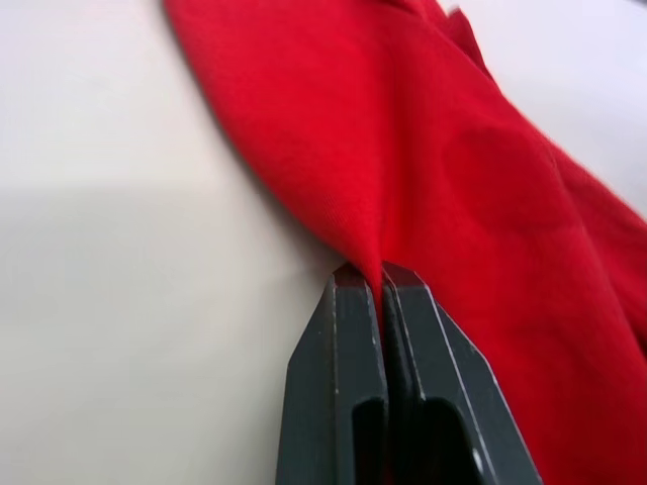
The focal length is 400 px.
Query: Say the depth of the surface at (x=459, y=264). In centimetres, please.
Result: 10.1
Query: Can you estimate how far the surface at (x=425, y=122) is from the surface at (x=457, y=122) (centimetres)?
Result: 1.1
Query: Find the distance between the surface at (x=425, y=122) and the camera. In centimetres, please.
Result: 12.8
